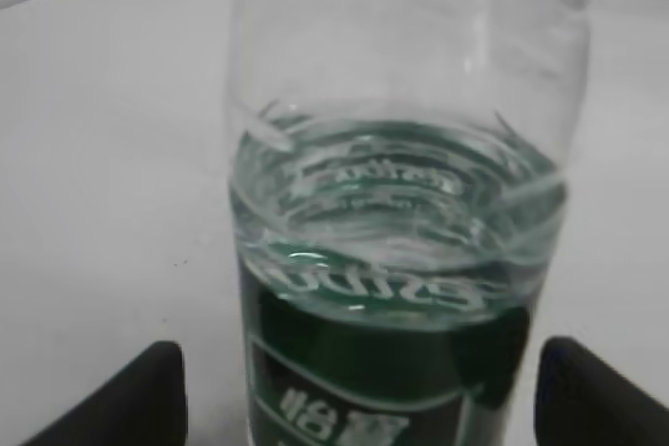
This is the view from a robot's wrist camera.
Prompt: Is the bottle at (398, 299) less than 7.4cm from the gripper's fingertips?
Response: Yes.

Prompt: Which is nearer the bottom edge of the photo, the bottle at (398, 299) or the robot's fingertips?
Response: The robot's fingertips.

